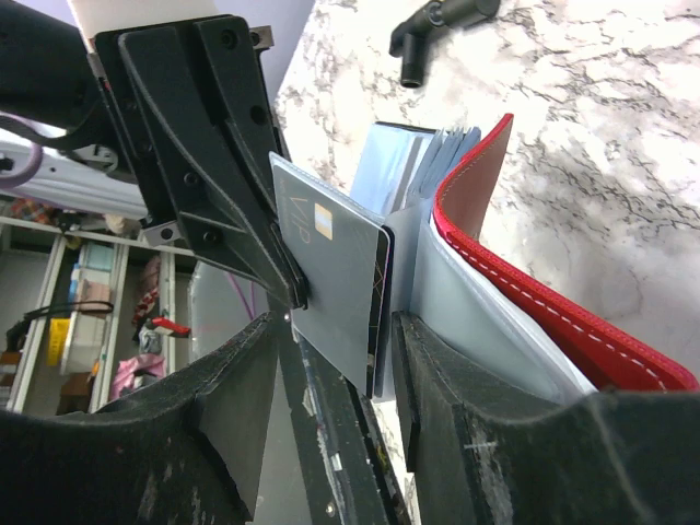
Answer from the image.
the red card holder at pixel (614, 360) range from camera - 8.9 cm
